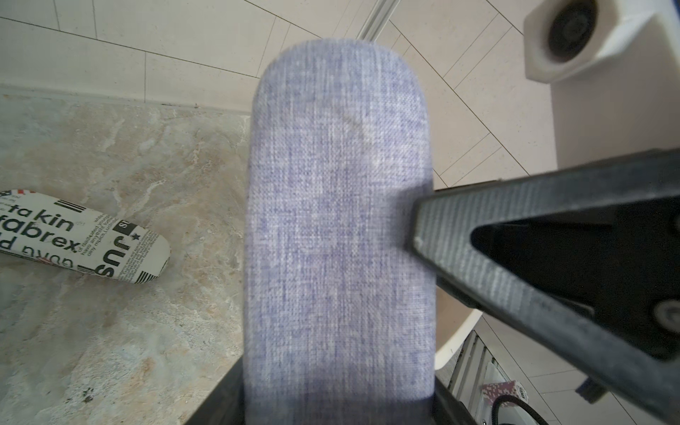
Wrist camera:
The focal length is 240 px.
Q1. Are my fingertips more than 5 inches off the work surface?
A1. yes

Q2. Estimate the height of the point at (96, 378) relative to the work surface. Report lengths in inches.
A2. It's 0.0 inches up.

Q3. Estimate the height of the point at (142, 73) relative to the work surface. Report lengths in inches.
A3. Its height is 1.3 inches.

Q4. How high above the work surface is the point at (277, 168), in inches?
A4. Its height is 11.6 inches.

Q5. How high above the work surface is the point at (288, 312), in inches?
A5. It's 10.9 inches up.

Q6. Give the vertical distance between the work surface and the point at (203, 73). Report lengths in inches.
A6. It's 2.2 inches up.

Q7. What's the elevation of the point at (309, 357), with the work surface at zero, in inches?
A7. Its height is 10.7 inches.

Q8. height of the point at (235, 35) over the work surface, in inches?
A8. Its height is 5.2 inches.

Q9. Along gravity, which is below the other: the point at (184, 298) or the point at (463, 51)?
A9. It's the point at (184, 298).

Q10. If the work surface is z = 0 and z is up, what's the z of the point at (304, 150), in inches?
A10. Its height is 11.9 inches.

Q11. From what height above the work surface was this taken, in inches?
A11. It's 13.3 inches up.

